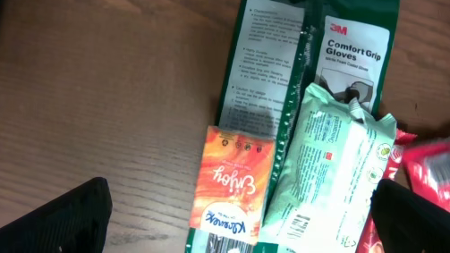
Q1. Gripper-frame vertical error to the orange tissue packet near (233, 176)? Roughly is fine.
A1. 7cm down

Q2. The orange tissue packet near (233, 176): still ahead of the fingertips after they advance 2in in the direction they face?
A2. yes

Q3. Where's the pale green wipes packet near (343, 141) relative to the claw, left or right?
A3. right

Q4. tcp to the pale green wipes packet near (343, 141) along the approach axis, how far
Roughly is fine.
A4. 10cm

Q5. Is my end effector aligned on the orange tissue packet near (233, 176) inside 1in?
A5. no

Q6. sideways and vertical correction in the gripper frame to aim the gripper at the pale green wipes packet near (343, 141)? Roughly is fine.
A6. 8cm right; 5cm down

